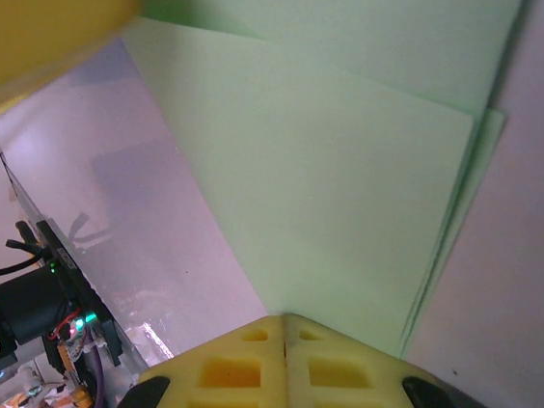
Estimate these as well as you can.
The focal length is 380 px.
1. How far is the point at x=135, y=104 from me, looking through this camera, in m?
0.118 metres.
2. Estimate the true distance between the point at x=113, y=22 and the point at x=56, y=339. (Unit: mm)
405 millimetres or so.
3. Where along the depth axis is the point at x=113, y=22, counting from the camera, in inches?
It's roughly 2.4 inches from the lens.
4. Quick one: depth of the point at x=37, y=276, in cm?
Approximately 37.5 centimetres.
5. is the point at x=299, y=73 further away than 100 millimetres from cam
No
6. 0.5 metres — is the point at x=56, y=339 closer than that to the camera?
Yes
